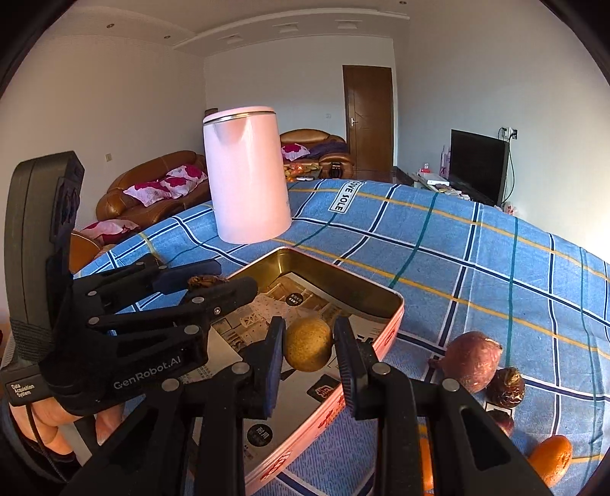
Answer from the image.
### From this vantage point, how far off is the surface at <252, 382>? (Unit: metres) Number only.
0.070

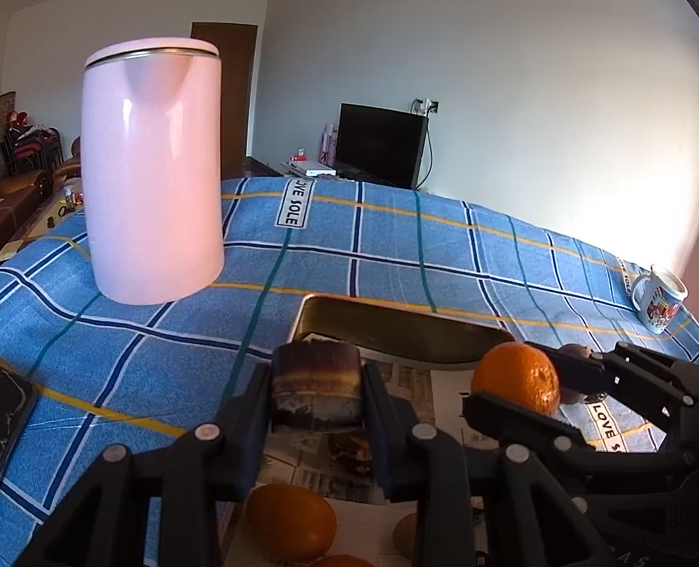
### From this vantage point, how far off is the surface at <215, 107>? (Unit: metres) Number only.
0.213

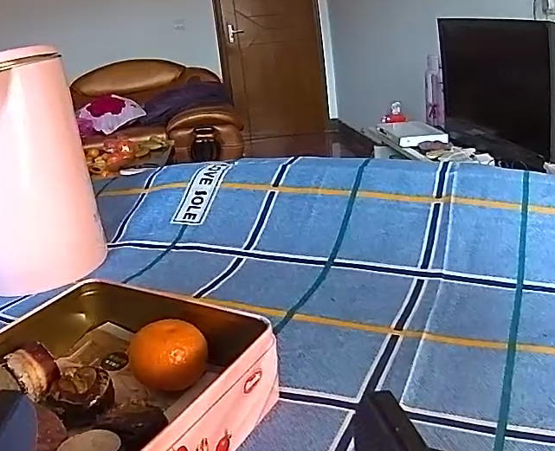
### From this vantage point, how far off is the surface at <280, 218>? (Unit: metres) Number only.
0.486

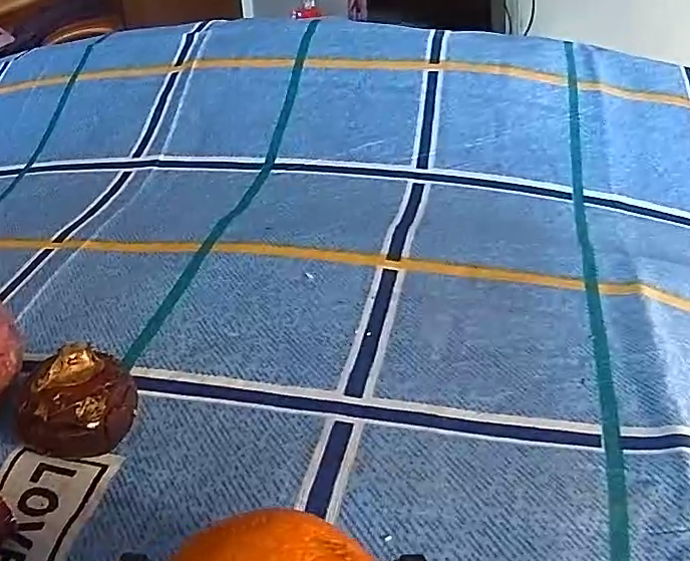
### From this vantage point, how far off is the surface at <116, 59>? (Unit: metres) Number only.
0.377

